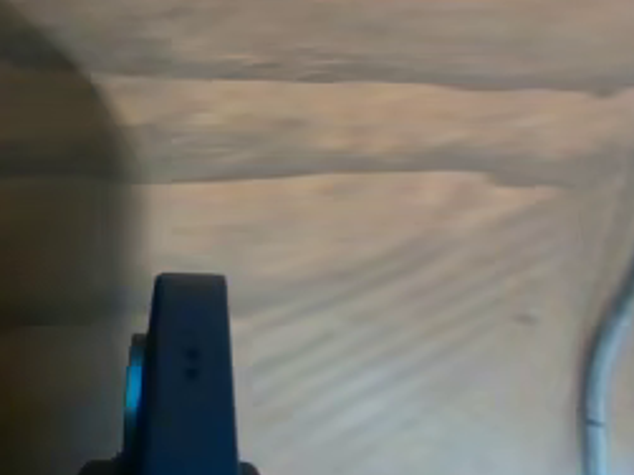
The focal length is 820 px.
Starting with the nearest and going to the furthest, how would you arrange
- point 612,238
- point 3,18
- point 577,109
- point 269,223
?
1. point 3,18
2. point 269,223
3. point 577,109
4. point 612,238

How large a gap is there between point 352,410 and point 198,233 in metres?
0.058

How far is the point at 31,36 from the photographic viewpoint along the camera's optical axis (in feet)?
0.269

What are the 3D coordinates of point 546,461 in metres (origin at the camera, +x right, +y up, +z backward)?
(0.062, -0.061, -0.241)

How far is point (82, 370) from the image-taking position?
0.325ft

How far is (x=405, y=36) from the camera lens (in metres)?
0.135

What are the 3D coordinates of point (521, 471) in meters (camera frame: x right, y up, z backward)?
(0.052, -0.061, -0.227)

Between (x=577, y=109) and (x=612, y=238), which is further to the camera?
(x=612, y=238)

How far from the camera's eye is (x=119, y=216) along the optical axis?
9.8 centimetres

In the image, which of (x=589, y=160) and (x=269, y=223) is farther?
(x=589, y=160)

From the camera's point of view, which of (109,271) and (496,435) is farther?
(496,435)

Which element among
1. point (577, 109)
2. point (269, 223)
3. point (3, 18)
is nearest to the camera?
point (3, 18)

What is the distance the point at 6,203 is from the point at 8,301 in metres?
0.012

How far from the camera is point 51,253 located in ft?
0.299

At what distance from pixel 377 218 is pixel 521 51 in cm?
5.1

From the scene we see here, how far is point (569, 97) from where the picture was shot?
0.190 m

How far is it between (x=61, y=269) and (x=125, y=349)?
1.6cm

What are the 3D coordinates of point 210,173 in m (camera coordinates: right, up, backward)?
(-0.014, 0.009, -0.108)

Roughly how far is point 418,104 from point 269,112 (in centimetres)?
3.8

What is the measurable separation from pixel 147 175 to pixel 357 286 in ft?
0.176

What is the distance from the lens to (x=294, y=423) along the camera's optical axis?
13.9 centimetres

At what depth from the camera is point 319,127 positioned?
12.4 cm

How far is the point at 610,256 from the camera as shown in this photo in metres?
0.236
